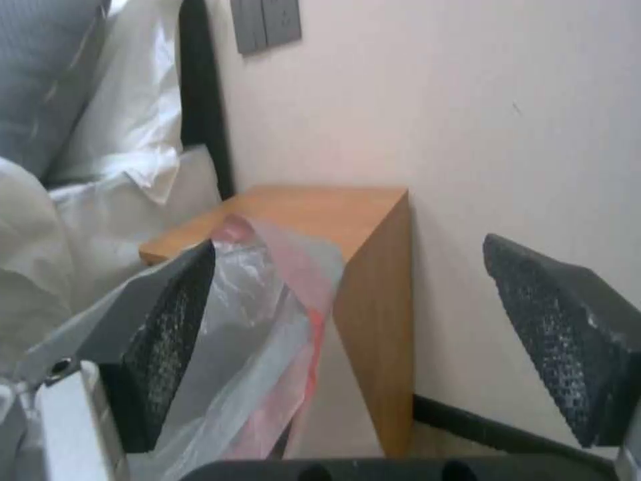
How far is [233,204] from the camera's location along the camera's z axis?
2.372 feet

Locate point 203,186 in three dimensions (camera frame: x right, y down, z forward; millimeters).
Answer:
(-288, -96, 787)

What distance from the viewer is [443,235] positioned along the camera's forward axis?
63.2 cm

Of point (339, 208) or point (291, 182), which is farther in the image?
point (291, 182)

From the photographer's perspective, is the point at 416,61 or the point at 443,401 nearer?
the point at 416,61

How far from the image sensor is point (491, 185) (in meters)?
0.565

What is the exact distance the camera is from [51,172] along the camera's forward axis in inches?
26.54

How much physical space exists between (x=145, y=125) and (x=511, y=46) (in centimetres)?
70.8

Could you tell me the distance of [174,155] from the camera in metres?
0.704

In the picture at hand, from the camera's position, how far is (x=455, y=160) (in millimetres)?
584

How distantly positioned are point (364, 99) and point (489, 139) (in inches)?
9.21

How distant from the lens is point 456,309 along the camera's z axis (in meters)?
0.661

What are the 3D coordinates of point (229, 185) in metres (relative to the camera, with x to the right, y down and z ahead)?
(-0.248, -0.107, 0.868)

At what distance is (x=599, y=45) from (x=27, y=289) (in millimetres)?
836

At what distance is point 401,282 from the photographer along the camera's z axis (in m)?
0.624

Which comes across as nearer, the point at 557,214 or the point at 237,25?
the point at 557,214

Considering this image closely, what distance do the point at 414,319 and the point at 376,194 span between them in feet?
0.786

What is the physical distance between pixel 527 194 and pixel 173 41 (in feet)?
2.440

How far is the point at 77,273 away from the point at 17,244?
0.150 metres

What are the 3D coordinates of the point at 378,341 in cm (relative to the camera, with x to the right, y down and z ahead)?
(9.5, 12.8, 53.5)

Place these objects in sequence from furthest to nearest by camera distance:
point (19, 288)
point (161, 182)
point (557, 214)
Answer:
point (161, 182)
point (557, 214)
point (19, 288)

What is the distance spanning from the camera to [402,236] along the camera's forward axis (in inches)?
24.17

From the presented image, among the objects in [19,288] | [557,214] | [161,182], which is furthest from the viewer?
[161,182]
